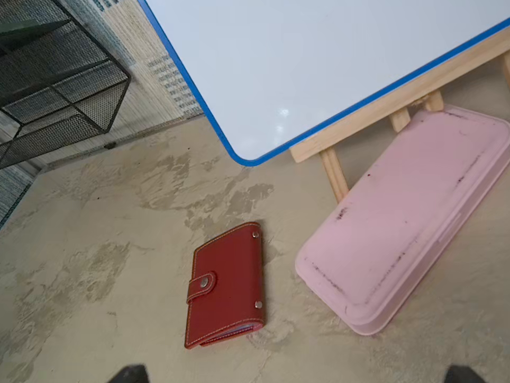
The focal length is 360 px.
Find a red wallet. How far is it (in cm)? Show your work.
Pixel: (224, 288)
Endpoints: (220, 234), (225, 339)
Span in pixels = sqrt((225 - 220)^2 + (339 - 234)^2) = 105 px
Actual span: about 10.5 cm
Distance = focal length * actual span / span in pixels = 360 * 10.5 / 105 = 36.0 cm
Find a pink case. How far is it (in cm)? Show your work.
Pixel: (369, 253)
Endpoints: (328, 305), (481, 114)
Span in pixels = sqrt((481 - 328)^2 + (305 - 114)^2) = 245 px
Actual span: about 20.1 cm
Distance = focal length * actual span / span in pixels = 360 * 20.1 / 245 = 29.5 cm
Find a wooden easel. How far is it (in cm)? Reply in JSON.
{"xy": [503, 44], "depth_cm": 27.2}
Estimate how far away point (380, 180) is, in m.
0.318
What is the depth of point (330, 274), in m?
0.285
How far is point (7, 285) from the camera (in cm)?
57.2
